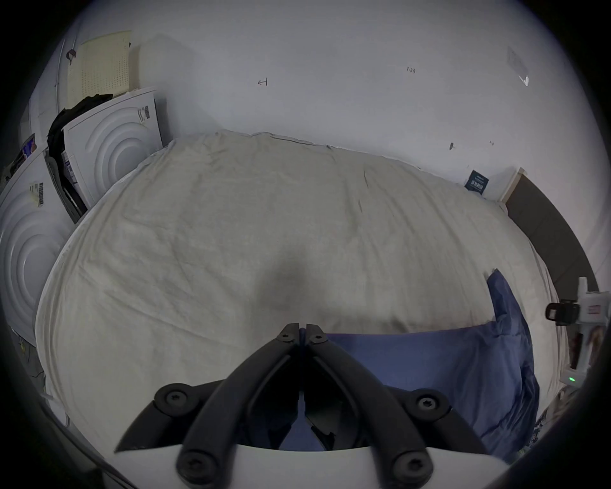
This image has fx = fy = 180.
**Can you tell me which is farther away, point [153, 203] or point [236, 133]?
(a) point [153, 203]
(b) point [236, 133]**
(b) point [236, 133]

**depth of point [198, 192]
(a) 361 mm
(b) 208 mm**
(a) 361 mm

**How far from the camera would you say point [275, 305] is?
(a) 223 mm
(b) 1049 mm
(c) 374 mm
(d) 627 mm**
(a) 223 mm

